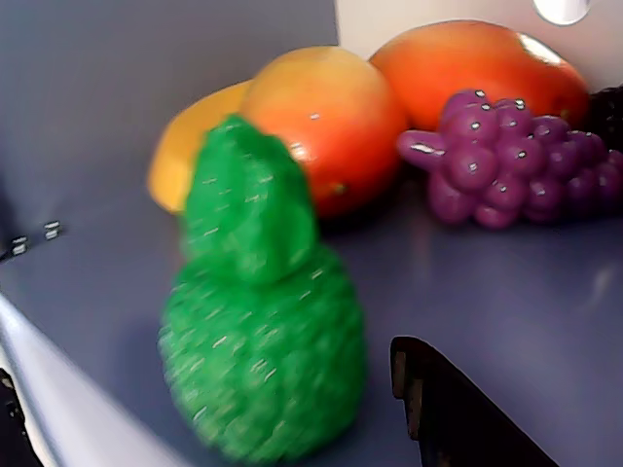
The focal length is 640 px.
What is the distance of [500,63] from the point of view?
0.246 m

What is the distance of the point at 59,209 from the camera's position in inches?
10.88

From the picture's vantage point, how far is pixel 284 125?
22.0 cm

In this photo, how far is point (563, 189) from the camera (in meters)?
0.221

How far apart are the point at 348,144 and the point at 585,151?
0.277 ft

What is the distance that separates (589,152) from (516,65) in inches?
1.86

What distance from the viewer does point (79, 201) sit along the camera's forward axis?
282mm

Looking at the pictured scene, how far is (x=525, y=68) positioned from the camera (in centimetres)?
24.6

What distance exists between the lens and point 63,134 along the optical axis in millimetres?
267

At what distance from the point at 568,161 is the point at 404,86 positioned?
0.245 ft

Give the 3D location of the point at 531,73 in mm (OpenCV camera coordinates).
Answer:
(77, -61, 245)

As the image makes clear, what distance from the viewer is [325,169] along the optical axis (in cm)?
22.2

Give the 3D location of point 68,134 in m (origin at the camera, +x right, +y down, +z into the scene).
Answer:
(-0.114, -0.041, 0.269)
